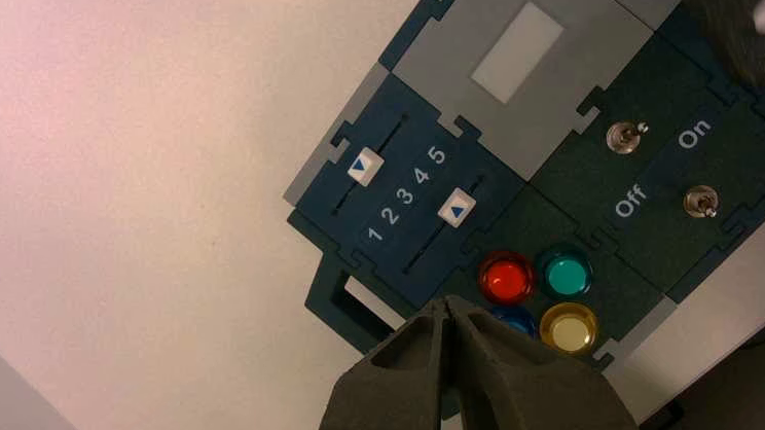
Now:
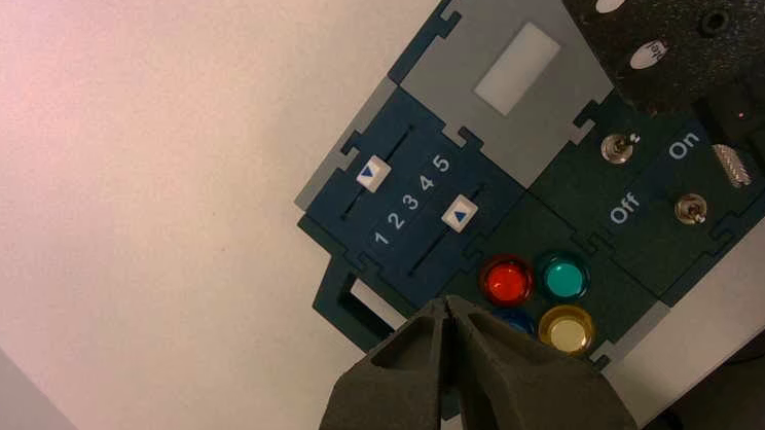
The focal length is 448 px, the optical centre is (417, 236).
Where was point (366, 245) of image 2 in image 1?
[359, 241]
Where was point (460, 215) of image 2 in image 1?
[457, 210]
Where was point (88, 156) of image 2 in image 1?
[69, 149]
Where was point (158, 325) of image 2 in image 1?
[149, 321]
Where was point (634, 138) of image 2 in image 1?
[643, 127]
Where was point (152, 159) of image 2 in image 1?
[136, 151]
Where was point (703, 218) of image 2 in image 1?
[714, 212]
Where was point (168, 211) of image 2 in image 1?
[154, 205]
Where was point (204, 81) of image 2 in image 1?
[186, 68]
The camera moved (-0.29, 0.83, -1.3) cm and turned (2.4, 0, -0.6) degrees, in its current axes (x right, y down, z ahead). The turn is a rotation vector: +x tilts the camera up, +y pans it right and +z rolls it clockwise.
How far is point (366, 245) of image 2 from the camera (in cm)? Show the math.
In image 1: (359, 241)
Lens distortion: small
Without the rotation = (359, 241) rotated by (-2.4, 0, 0.6) degrees = (359, 259)
Parallax in y = 259 - 245 = 14 px
Pixels from centre = 259 - 236 = 23 px
Depth = (focal length × move down - pixels from centre × move ahead) / parallax = (448 × 0.83 - 23 × (-1.3)) / 14 = (371.84 - (-29.9)) / 14 = 401.74 / 14 = 28.7 cm
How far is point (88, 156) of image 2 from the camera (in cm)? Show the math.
In image 1: (69, 149)
Lens distortion: small
Without the rotation = (69, 149) rotated by (-2.4, 0, 0.6) degrees = (72, 165)
Parallax in x = 72 - 88 = -16 px
Pixels from centre = 72 - 417 = -345 px
Depth = (focal length × move right - pixels from centre × move ahead) / parallax = (448 × (-0.29) - (-345) × (-1.3)) / (-16) = (-129.92 - 448.5) / (-16) = -578.42 / (-16) = 36.2 cm
